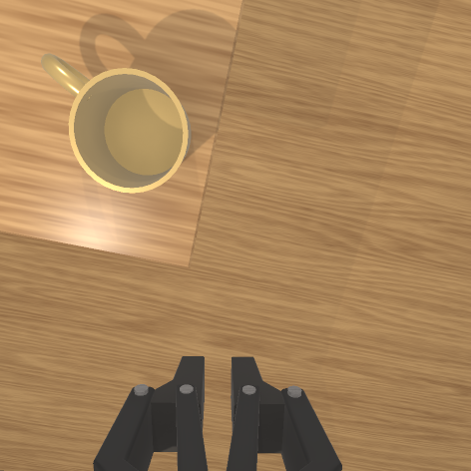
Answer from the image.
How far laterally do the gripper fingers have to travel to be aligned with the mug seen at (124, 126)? Around 0.072 m to the left.
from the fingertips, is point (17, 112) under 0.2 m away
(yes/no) no
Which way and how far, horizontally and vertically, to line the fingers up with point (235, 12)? 0.011 m to the right and 0.177 m up, then it's aligned.
